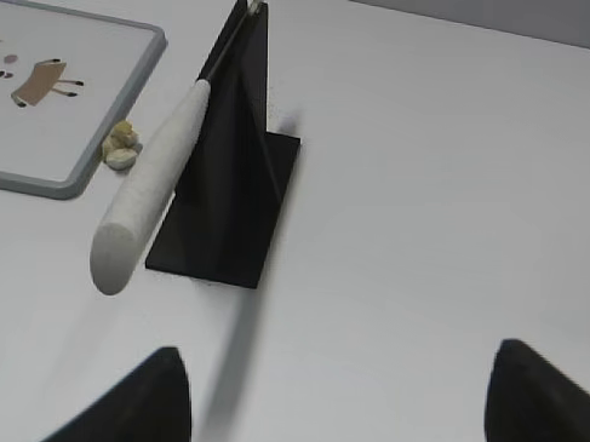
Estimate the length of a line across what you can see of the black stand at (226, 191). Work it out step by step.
Actual span ≈ 17.0 cm
Endpoints: (201, 277), (267, 54)
Span in pixels = √((267 − 201)² + (277 − 54)²) = 233 px
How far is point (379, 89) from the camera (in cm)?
55.1
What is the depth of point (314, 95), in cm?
53.5
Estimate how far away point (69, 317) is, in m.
0.38
